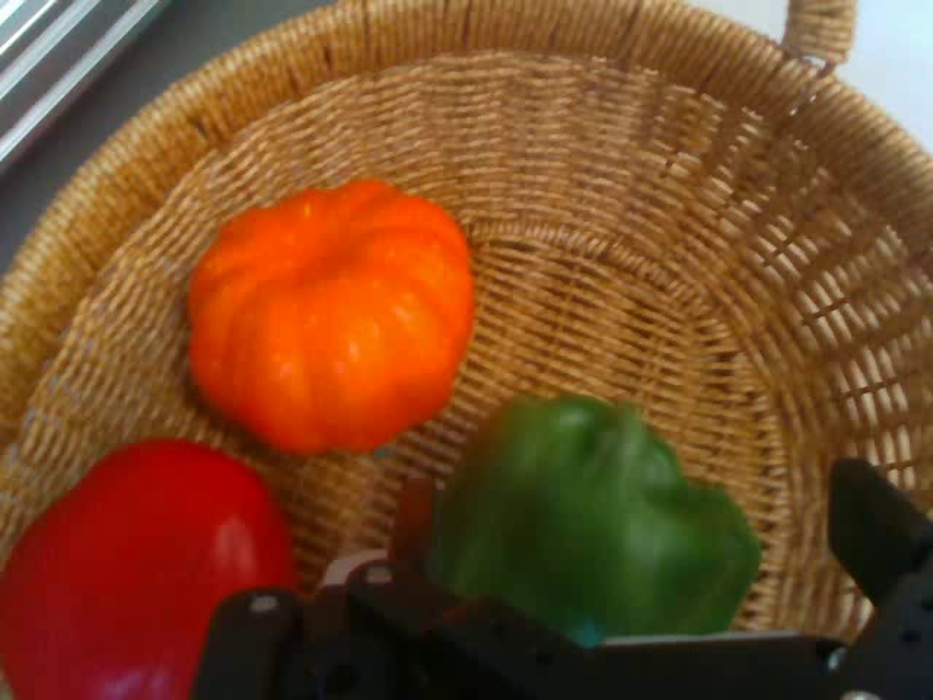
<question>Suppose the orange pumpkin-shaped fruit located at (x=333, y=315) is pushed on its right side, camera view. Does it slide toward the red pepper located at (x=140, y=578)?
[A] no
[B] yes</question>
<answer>[B] yes</answer>
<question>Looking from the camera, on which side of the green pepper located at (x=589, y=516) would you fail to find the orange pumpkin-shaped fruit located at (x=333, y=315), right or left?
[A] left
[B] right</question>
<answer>[B] right</answer>
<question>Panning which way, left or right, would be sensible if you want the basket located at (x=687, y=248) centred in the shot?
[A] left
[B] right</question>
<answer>[B] right</answer>
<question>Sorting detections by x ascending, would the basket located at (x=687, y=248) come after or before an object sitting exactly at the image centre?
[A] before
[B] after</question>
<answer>[B] after</answer>
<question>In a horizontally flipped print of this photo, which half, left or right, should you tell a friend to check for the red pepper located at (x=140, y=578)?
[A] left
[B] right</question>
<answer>[B] right</answer>
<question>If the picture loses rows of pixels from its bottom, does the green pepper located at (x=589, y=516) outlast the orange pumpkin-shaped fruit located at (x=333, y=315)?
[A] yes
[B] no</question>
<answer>[B] no</answer>
